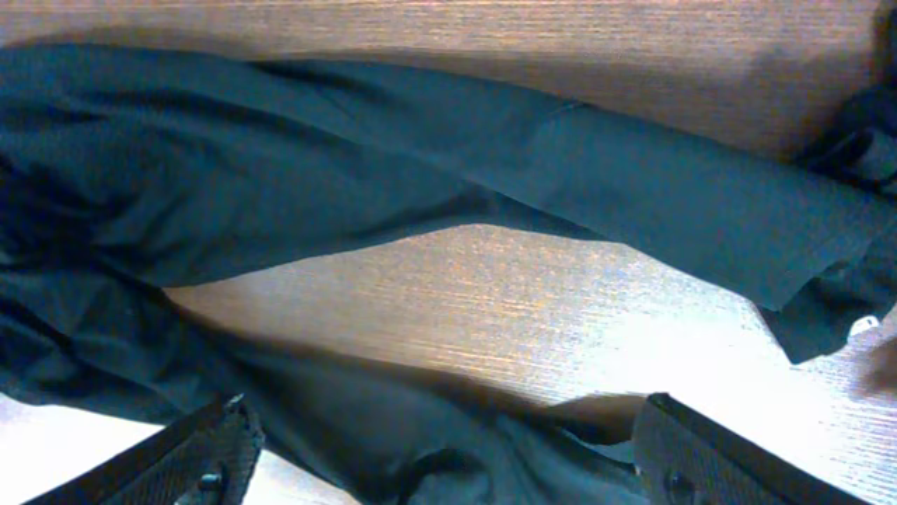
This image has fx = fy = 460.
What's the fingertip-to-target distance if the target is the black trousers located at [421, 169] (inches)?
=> 7.6 inches.
